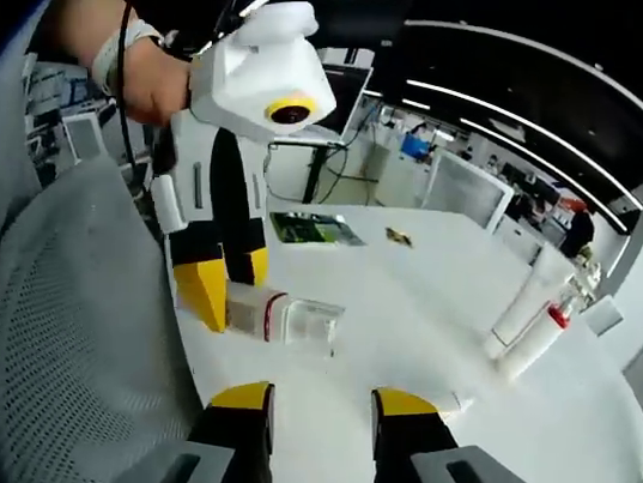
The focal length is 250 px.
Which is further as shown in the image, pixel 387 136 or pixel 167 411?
pixel 387 136

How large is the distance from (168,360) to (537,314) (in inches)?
17.03

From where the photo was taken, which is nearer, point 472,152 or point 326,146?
point 326,146

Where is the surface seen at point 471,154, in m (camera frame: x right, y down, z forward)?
(3.218, -2.003, 4.611)

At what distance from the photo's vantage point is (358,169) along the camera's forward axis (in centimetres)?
377.1

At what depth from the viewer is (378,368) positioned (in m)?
0.24

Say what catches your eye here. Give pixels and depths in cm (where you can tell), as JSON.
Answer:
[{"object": "grey mesh chair", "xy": [56, 355]}, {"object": "upright tubes", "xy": [529, 301], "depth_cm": 24.5}, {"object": "green leaflet", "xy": [314, 225], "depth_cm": 46.5}]

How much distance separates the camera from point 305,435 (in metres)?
0.16

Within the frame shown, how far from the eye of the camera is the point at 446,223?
79.5cm

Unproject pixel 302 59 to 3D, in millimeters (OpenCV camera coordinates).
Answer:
(-10, -92, 103)

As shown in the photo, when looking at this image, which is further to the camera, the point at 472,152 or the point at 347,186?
the point at 472,152

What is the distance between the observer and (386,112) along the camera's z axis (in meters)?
4.87

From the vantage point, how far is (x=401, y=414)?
74mm

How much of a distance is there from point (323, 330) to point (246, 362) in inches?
4.87

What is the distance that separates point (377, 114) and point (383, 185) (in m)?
2.85

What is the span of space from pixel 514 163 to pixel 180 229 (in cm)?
566.9

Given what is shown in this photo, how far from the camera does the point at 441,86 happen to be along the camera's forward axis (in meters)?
3.79

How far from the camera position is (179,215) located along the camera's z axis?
0.376 feet
